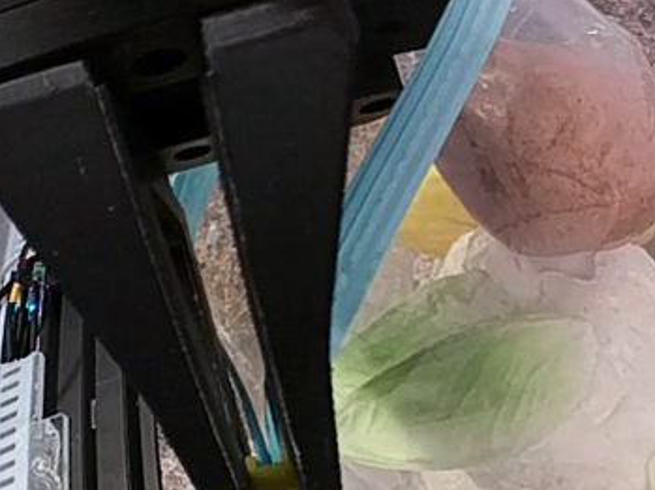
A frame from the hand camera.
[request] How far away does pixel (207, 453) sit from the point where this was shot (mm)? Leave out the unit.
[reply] 87
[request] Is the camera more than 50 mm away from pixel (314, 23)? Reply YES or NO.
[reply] YES.
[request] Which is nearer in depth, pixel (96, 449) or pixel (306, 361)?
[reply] pixel (306, 361)
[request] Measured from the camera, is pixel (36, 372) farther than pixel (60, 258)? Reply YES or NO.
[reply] YES.
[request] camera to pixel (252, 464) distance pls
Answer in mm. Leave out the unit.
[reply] 98
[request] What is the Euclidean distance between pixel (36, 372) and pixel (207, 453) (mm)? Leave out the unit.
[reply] 320
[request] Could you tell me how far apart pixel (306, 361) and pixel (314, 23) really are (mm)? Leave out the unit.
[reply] 44
